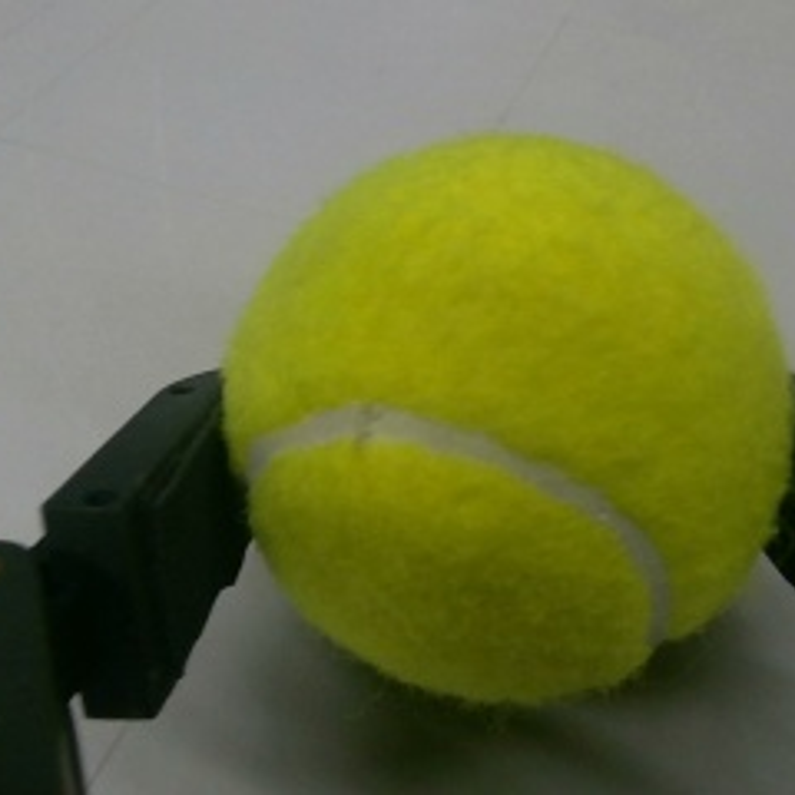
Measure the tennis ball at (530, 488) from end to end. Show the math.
Real size: about 5.5 cm
Edges: (433, 145), (588, 690)
Apparent size = sqrt((588 - 433)^2 + (690 - 145)^2) = 567 px
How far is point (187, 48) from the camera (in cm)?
20.3
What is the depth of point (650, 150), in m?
0.17
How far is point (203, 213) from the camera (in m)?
0.17
